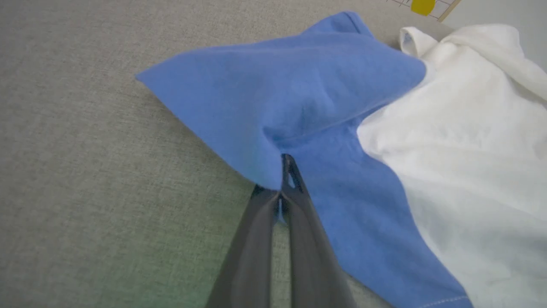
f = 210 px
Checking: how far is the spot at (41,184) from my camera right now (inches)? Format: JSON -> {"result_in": 4}
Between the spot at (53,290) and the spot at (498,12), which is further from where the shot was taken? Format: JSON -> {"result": "spot at (498,12)"}
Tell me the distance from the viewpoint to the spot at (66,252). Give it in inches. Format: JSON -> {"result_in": 4}
